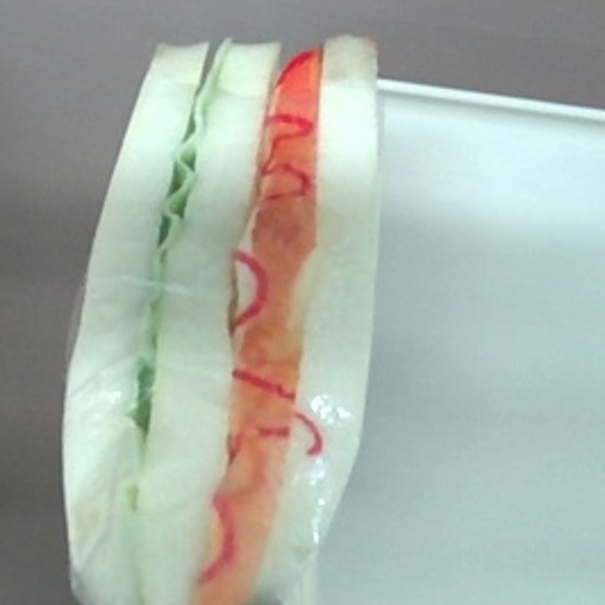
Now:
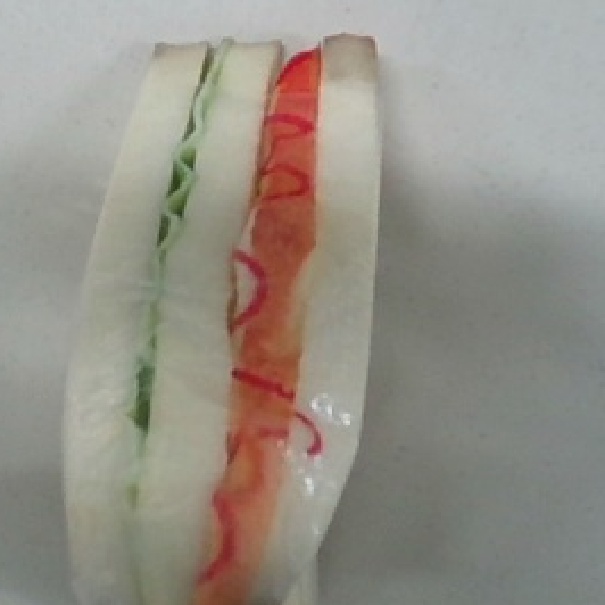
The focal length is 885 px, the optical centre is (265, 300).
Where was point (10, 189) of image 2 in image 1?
[546, 377]
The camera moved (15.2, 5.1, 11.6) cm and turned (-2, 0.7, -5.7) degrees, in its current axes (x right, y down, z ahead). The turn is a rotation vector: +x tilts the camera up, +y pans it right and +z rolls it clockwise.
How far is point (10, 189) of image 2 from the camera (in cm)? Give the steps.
In image 1: (546, 377)
Lens distortion: small
Without the rotation = (546, 377) rotated by (2, -0.7, 5.7) degrees = (526, 373)
Disparity in x = 526 - 10 = 516 px
Pixels from centre = 526 - 265 = 261 px
Depth = (focal length × move right - pixels from centre × move ahead) / disparity = (885 × 15.2 - 261 × 11.6) / 516 = (13452 - 3027.6) / 516 = 10424.4 / 516 = 20.2 cm
